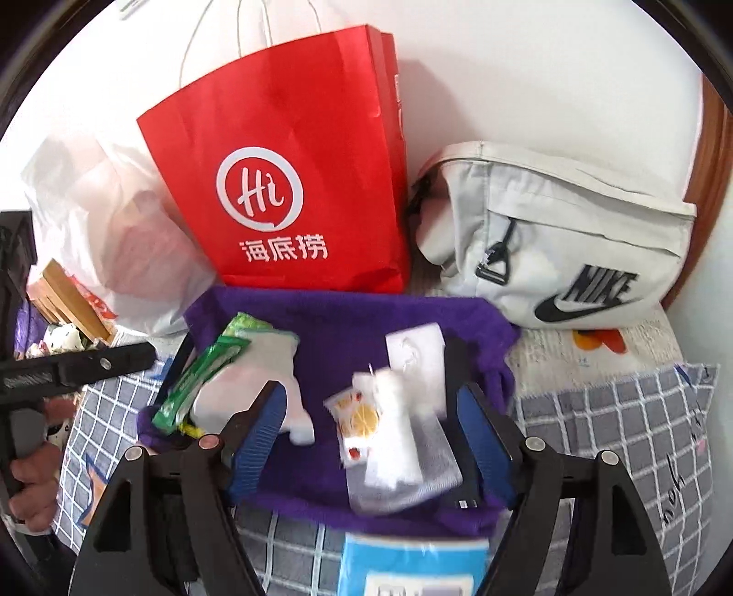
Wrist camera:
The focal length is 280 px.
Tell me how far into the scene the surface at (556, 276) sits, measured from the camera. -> 21.3 centimetres.
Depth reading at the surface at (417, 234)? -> 27.8 centimetres.
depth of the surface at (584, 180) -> 17.0 centimetres.
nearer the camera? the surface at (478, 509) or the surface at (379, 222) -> The surface at (478, 509).
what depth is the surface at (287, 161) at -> 18.9 centimetres.
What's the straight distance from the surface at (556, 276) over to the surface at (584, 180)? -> 9.2 centimetres.
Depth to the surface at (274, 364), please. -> 24.5 centimetres.
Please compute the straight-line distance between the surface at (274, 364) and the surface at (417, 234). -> 18.9 centimetres.
